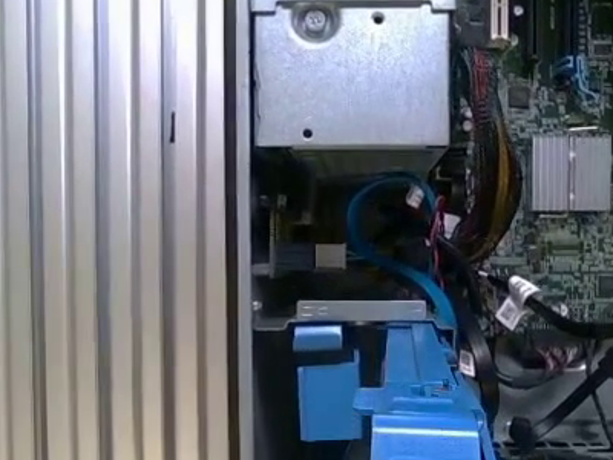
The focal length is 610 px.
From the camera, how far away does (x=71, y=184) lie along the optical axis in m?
0.377

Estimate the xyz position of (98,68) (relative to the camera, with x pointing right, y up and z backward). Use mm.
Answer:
(-122, 95, -380)

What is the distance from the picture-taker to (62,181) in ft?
1.239

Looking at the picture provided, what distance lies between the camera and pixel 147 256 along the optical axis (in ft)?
1.221

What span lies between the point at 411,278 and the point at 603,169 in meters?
0.145

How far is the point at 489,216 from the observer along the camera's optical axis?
266 mm

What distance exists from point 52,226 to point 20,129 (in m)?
0.060

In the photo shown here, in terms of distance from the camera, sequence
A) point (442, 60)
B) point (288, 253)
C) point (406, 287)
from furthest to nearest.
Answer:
point (406, 287)
point (288, 253)
point (442, 60)

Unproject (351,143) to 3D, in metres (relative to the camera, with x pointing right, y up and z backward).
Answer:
(0.015, 0.027, -0.195)

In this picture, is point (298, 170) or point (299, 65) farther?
point (298, 170)

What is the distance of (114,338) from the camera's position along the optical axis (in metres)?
0.371

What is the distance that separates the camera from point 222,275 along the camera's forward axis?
1.211 ft

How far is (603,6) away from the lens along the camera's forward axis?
32.8cm

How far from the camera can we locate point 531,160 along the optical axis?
32.7 centimetres

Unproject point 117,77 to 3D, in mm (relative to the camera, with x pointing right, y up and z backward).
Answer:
(-112, 90, -379)

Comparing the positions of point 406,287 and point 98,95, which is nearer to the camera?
point 406,287

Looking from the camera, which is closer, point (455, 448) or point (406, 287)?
point (455, 448)

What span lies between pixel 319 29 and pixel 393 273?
10.7 centimetres

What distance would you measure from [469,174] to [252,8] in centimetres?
16.6

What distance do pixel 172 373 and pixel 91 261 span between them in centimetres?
8.2

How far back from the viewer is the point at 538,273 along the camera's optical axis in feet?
1.075

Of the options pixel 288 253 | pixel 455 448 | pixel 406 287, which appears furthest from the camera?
pixel 406 287

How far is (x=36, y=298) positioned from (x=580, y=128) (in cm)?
33.0
